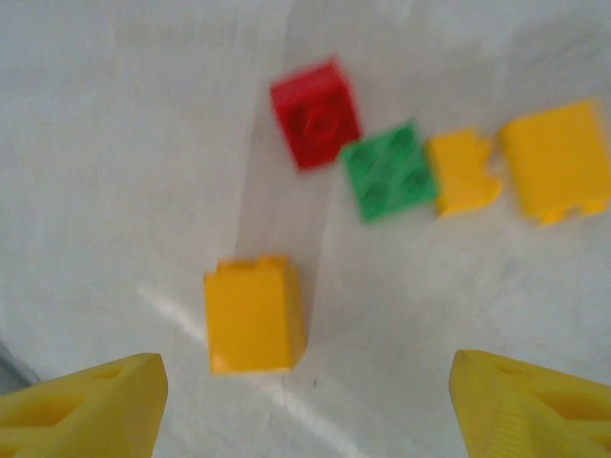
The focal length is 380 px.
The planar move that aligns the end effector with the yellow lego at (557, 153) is 94 millimeters to the right and 37 millimeters up.
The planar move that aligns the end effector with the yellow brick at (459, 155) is 60 millimeters to the right and 34 millimeters up.
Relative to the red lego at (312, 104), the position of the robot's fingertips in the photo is lower.
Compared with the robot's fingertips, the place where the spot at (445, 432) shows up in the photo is lower.
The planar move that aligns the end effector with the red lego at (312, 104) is 3 millimeters to the right and 52 millimeters up.
